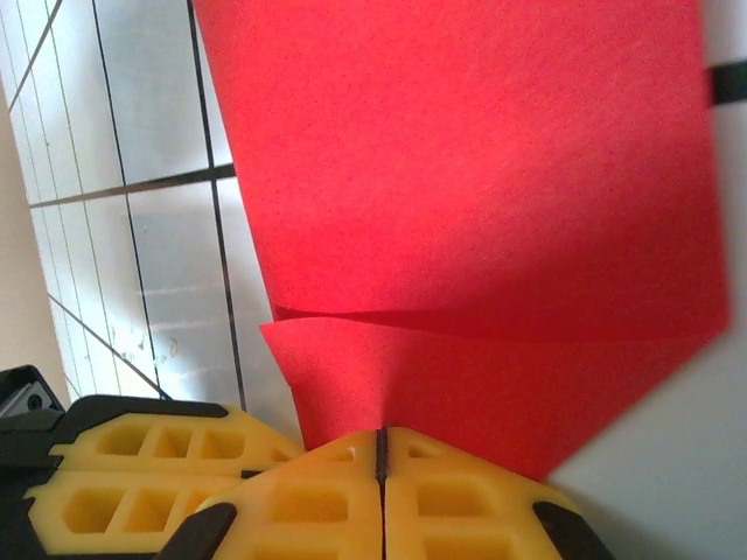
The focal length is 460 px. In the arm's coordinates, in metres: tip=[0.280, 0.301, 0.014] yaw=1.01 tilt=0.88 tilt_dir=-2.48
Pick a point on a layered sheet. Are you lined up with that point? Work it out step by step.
Layered sheet: pixel (490, 198)
Spot straight below the gripper: (394, 449)
Gap right in the image ~ 0.023 m
Gap up in the image ~ 0.051 m
Image right, in the arm's axes = (cos(yaw), sin(yaw)) = (cos(1.01), sin(1.01)) = (0.532, 0.847)
Image up, in the arm's axes = (-sin(yaw), cos(yaw)) = (-0.847, 0.532)
Move = gap right * image right + gap up * image up = 0.023 * (0.532, 0.847) + 0.051 * (-0.847, 0.532) = (-0.031, 0.047) m
Target = tip + move = (0.280, 0.301) + (-0.031, 0.047) = (0.249, 0.348) m
Length of the move = sqrt((-0.031)**2 + 0.047**2) = 0.056 m
Lined up (within 0.02 m)? 0.056 >= 0.02, so no
